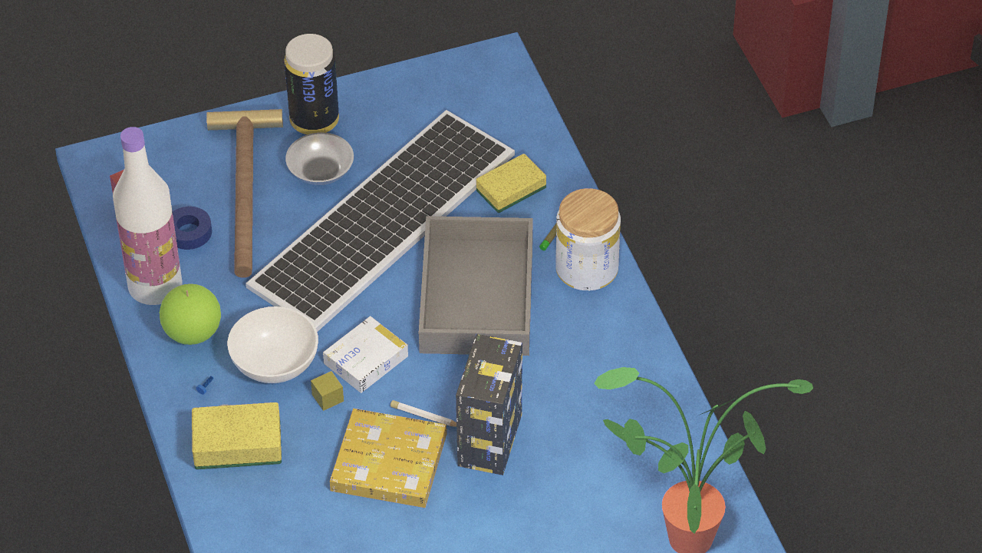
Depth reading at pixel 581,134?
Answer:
Its depth is about 5.01 metres.
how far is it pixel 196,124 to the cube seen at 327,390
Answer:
That's roughly 0.57 metres.
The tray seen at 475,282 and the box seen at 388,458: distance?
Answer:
Estimated: 0.34 metres.
